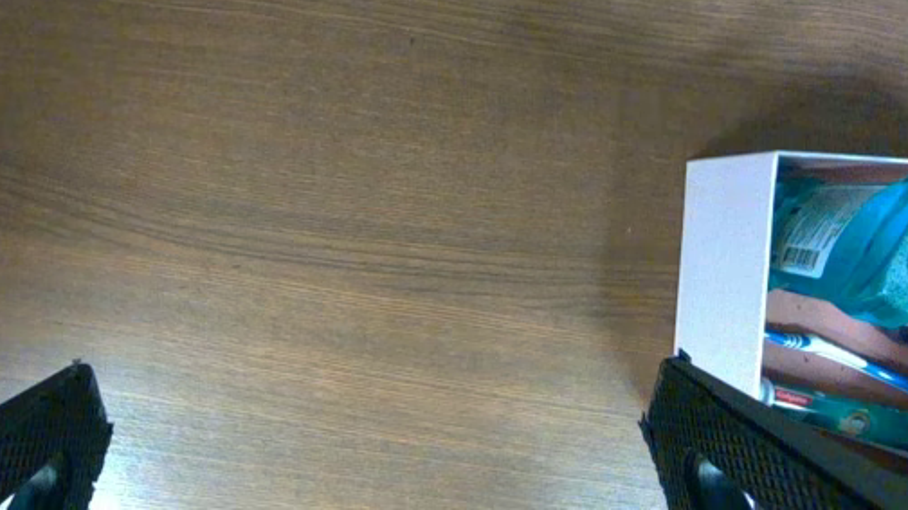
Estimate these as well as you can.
Along the camera's viewing axis, the mouthwash bottle is 0.272 metres out.
The along-axis distance from the fingertips to the toothbrush works out to 0.218 metres.
The horizontal offset in the image from the tool tip to the mouthwash bottle is 0.226 metres right.
Taken left-right from the claw, the toothbrush is located 0.273 metres right.
